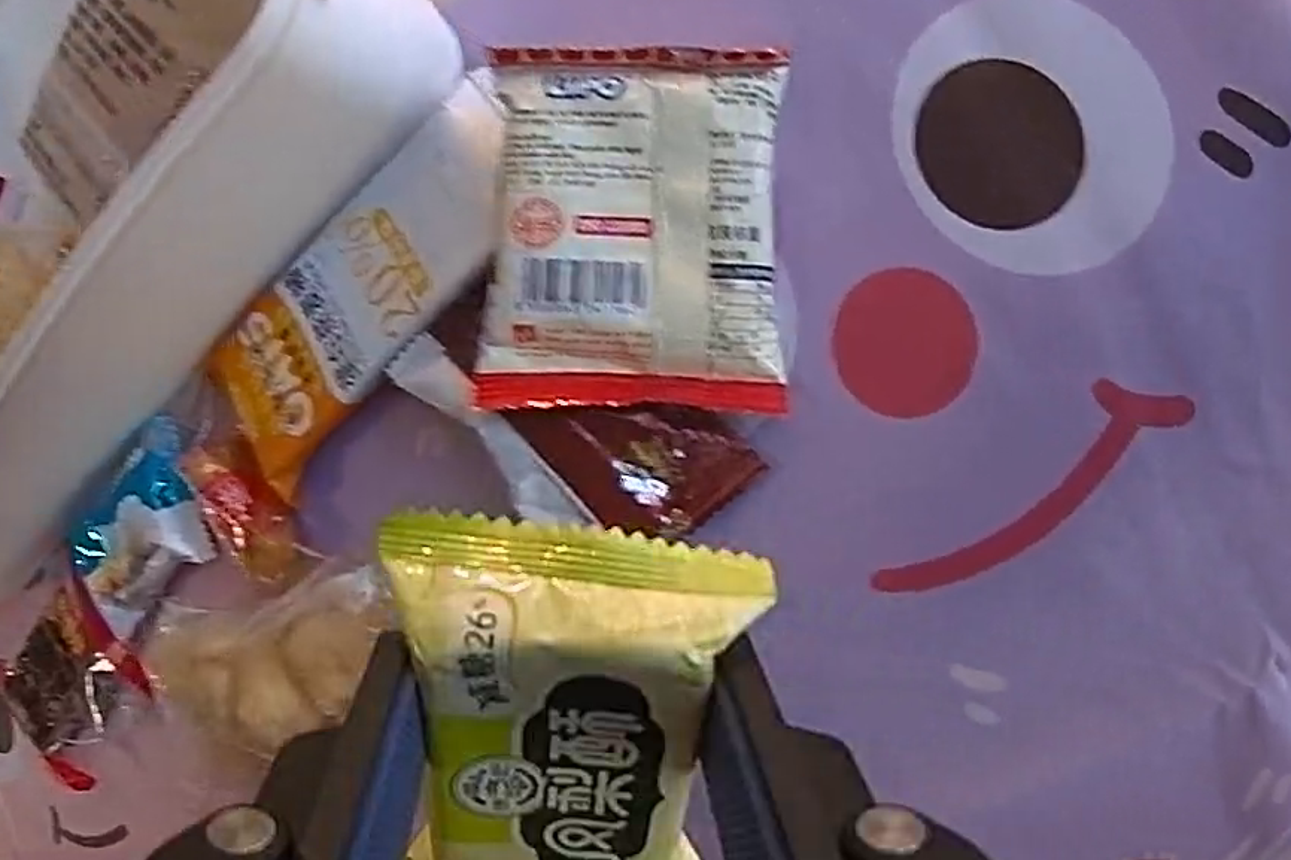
<question>If the camera's view of one object were obstructed by the other after lining them up, which would be getting obstructed, the LIPO packet near 635,163 or the small green packet near 561,647?</question>
<answer>The LIPO packet</answer>
<question>Is the sign of range_to(the small green packet near 561,647) minus range_to(the LIPO packet near 635,163) positive or negative?</question>
<answer>Negative</answer>
